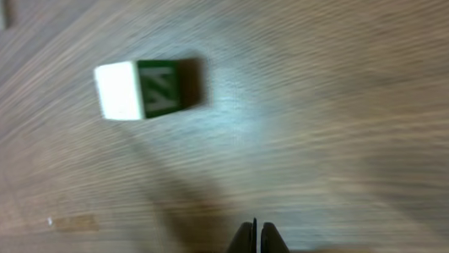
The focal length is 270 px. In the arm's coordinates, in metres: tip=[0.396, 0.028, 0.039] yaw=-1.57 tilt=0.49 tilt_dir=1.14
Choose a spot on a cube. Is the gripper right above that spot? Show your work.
Cube: pixel (137, 84)
Going straight down, the gripper lands at: (301, 183)
Offset right in the image ~ -0.077 m
Offset up in the image ~ 0.048 m
Image right, in the arm's axes = (cos(yaw), sin(yaw)) = (cos(-1.57), sin(-1.57)) = (0.001, -1.000)
Image up, in the arm's axes = (-sin(yaw), cos(yaw)) = (1.000, 0.001)
Move = offset right * image right + offset up * image up = -0.077 * (0.001, -1.000) + 0.048 * (1.000, 0.001) = (0.048, 0.077) m
Goal = tip + move = (0.396, 0.028) + (0.048, 0.077) = (0.444, 0.105) m
Distance to move = sqrt(0.048**2 + 0.077**2) = 0.091 m
Lined up (within 0.02 m)? 0.091 >= 0.02, so no
